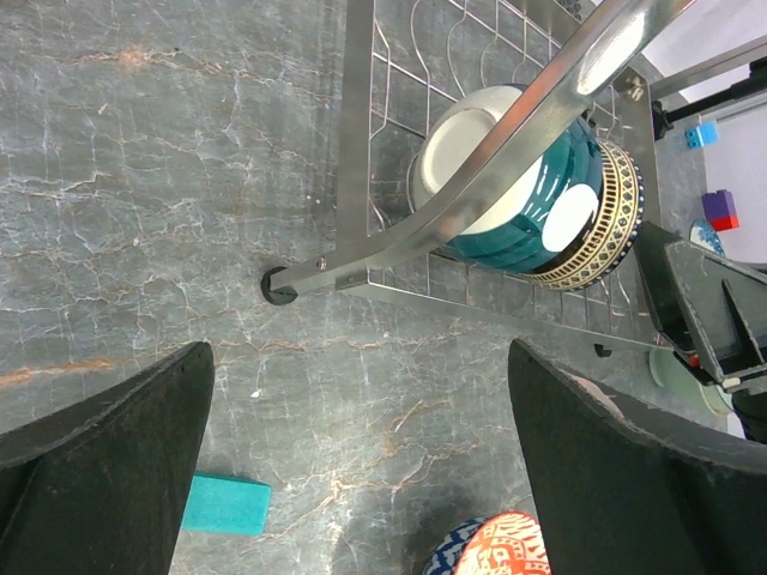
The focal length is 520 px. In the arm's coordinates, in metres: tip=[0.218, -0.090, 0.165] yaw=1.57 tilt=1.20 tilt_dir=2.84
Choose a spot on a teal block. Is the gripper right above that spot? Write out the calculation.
Teal block: pixel (228, 500)
Spot straight below the gripper: (177, 376)
Gap right in the image ≈ 0.021 m
Gap up in the image ≈ -0.062 m
Image right, in the arm's axes = (cos(yaw), sin(yaw)) = (cos(1.57), sin(1.57)) = (0.001, 1.000)
Image up, in the arm's axes = (-sin(yaw), cos(yaw)) = (-1.000, 0.001)
Move = gap right · image right + gap up · image up = 0.021 · (0.001, 1.000) + (-0.062) · (-1.000, 0.001) = (0.062, 0.021) m
Target = tip + move = (0.218, -0.090) + (0.062, 0.021) = (0.280, -0.069) m
Length of the move = √(0.062² + 0.021²) = 0.065 m
Lined up (within 0.02 m)? 0.065 ≥ 0.02, so no
